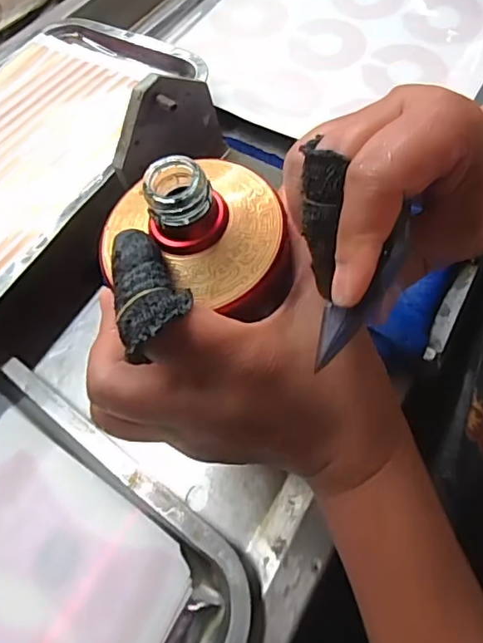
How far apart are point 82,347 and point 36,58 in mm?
282

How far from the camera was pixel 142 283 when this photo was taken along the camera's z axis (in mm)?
209

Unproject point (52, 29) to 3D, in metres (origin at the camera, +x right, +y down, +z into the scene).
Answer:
(-0.189, -0.290, 0.496)

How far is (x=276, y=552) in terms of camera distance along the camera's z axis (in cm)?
35.4

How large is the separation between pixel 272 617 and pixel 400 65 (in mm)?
453

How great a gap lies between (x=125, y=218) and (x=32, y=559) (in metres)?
0.23

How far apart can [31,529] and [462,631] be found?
0.25 meters

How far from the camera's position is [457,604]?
26.2cm

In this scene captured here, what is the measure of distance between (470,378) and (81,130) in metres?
0.36

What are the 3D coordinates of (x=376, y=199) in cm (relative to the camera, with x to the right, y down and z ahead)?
(4.4, -4.0, 16.6)

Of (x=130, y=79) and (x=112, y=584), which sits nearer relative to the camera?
(x=112, y=584)

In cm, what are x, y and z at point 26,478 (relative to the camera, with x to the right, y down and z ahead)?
(-12.8, 8.3, 39.5)

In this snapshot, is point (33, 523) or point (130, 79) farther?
point (130, 79)

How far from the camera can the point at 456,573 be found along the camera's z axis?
263 millimetres

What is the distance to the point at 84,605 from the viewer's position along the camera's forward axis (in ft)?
1.20

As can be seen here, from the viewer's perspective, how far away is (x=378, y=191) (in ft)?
0.54

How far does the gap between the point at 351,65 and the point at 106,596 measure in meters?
0.46

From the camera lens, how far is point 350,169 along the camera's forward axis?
0.556 feet

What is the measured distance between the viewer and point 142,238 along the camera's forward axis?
0.22 metres

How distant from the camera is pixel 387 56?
0.49 meters
